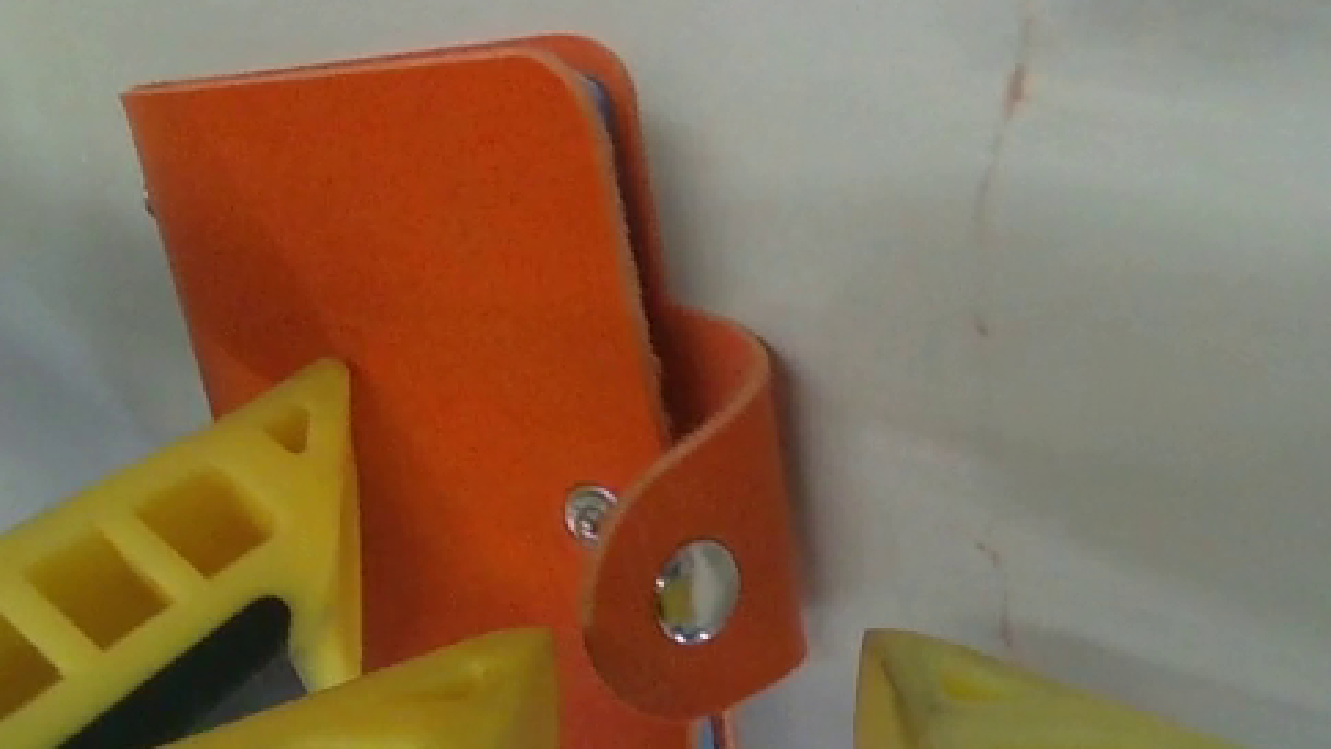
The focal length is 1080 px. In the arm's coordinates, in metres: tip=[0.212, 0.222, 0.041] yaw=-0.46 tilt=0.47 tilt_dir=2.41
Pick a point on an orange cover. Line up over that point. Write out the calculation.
Orange cover: at (432, 223)
Spot straight below the gripper: (780, 579)
Offset right in the image ≈ -0.041 m
Offset up in the image ≈ 0.032 m
Image right, in the arm's axes = (cos(yaw), sin(yaw)) = (cos(-0.46), sin(-0.46)) = (0.896, -0.444)
Image up, in the arm's axes = (-sin(yaw), cos(yaw)) = (0.444, 0.896)
Move = offset right · image right + offset up · image up = -0.041 · (0.896, -0.444) + 0.032 · (0.444, 0.896) = (-0.023, 0.047) m
New position = tip + move = (0.212, 0.222) + (-0.023, 0.047) = (0.189, 0.269) m
Length of the move = √((-0.023)² + 0.047²) = 0.052 m
Lined up to begin with (within 0.02 m)? 0.052 ≥ 0.02, so no
